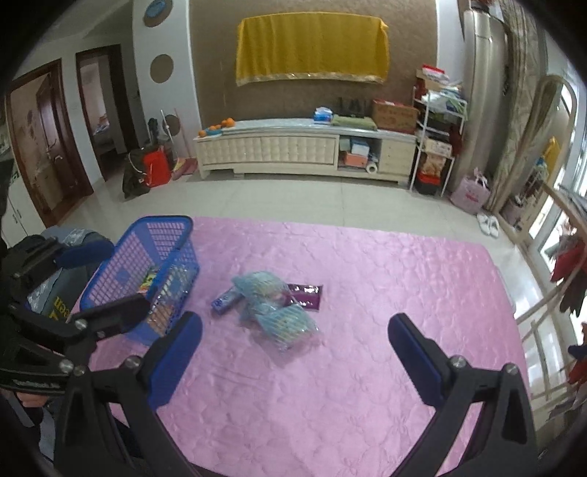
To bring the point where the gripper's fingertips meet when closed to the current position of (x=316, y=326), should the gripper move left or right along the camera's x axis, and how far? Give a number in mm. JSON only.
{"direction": "right", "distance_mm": 35}

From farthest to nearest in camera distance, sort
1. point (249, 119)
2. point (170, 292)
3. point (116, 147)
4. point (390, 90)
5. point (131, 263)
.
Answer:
point (116, 147), point (249, 119), point (390, 90), point (131, 263), point (170, 292)

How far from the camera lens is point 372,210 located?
4.311ft

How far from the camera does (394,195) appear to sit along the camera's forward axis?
1.442m

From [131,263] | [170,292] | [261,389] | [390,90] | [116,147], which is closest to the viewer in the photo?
[261,389]

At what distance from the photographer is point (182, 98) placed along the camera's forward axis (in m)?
1.450

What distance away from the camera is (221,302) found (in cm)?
37.9

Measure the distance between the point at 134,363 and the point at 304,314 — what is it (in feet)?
0.963

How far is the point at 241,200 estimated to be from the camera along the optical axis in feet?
4.686

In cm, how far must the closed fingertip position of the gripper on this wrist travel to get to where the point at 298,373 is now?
22.9

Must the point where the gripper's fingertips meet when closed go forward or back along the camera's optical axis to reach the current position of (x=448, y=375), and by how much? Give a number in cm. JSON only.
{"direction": "back", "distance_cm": 7.2}

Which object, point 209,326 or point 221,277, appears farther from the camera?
point 221,277

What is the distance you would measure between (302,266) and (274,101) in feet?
5.270

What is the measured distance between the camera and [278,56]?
1172 mm

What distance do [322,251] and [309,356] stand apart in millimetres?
233

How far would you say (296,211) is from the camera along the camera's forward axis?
132.2 centimetres

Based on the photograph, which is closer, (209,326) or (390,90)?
(209,326)

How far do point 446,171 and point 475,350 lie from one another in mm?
1526

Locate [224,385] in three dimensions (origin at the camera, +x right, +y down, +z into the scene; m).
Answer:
(-0.108, 0.207, 0.284)

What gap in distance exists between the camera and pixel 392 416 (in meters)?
0.236

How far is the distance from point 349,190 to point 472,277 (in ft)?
3.850

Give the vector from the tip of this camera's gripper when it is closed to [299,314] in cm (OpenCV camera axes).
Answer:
(0.5, 6.4, 20.5)

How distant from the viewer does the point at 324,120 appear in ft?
4.418

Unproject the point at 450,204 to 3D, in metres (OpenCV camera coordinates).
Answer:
(1.185, -0.340, 1.387)

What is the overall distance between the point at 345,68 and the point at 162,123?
5.409ft

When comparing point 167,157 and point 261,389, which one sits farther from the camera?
point 167,157

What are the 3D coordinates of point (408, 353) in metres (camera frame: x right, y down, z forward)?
(0.050, 0.047, 0.083)
